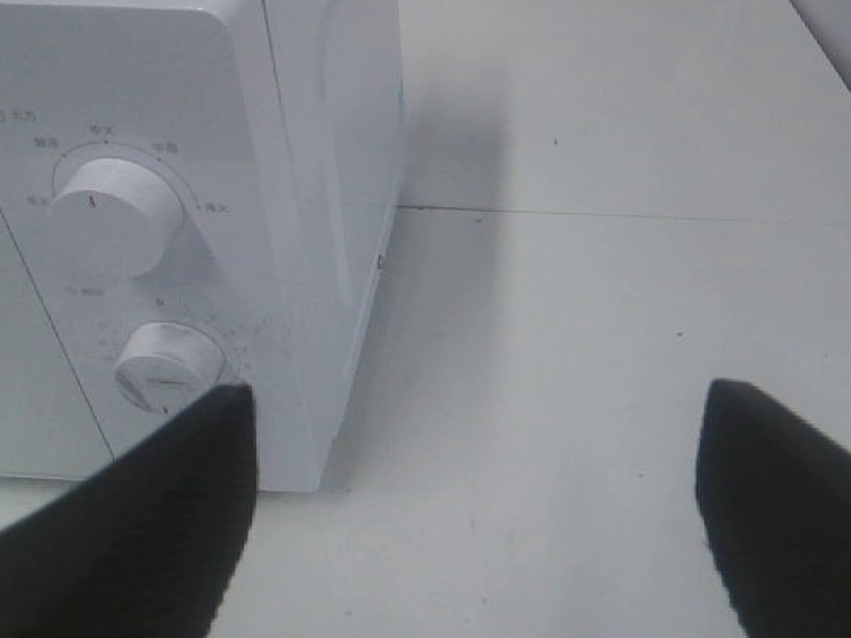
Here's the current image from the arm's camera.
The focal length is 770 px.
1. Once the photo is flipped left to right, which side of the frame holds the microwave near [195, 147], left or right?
right
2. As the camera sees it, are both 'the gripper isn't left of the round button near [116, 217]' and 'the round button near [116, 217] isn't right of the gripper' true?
yes
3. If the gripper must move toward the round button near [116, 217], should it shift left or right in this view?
left
